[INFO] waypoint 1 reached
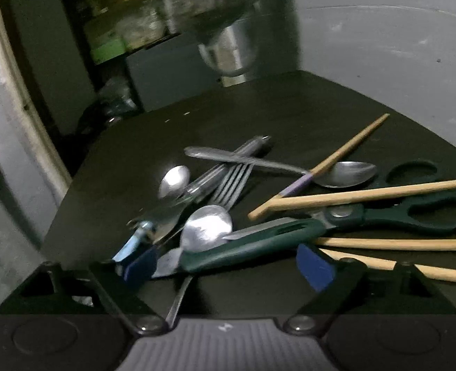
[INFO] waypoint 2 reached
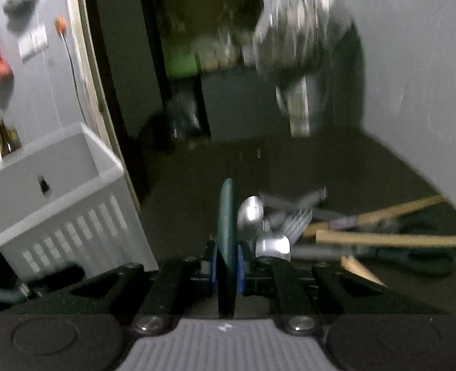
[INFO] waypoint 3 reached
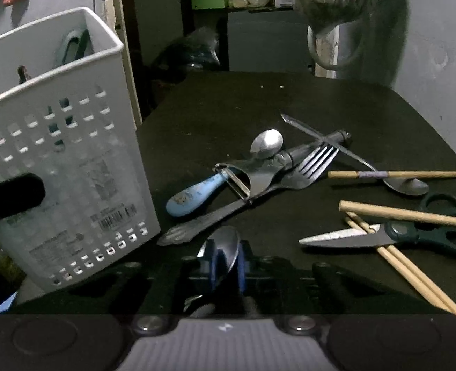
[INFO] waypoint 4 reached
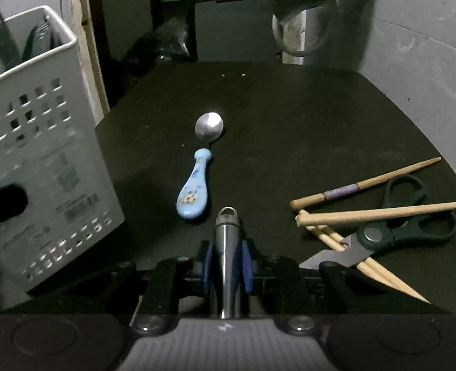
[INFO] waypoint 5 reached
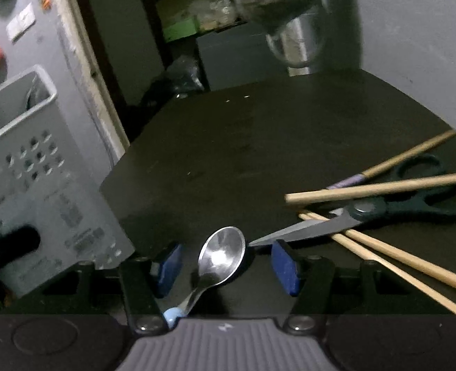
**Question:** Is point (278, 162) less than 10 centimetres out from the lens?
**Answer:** no

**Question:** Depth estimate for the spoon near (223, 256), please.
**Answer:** 16.9 centimetres

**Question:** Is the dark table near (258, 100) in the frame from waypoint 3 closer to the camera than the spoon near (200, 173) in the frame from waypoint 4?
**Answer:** no

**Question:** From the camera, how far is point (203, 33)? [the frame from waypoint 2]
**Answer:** 178.2 centimetres

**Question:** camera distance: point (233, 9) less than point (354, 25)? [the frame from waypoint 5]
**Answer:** no

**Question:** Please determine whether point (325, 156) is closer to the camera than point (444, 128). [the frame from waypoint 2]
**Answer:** no

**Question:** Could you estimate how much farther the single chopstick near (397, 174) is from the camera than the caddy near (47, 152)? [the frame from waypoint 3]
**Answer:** 11.8 centimetres

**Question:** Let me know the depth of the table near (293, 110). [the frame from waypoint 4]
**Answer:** 33.8 centimetres

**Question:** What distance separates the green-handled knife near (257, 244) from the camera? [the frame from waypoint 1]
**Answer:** 16.2 centimetres

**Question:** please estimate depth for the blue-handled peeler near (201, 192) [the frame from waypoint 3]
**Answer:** 21.8 centimetres

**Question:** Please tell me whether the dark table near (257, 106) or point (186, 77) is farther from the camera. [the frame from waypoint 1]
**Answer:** point (186, 77)

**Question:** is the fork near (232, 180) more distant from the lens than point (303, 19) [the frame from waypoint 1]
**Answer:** no

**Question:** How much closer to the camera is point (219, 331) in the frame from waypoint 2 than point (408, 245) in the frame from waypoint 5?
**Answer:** 9.1 centimetres

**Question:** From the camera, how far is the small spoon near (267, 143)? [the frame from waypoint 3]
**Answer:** 27.2 centimetres

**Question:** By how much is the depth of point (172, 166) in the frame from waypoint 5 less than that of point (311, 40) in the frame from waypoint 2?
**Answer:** 13.3 centimetres

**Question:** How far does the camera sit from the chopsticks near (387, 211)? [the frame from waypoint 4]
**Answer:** 17.5 centimetres

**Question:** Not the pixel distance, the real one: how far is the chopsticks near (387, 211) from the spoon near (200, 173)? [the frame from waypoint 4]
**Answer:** 16.0 centimetres

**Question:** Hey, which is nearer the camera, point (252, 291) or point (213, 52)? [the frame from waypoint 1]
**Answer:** point (252, 291)

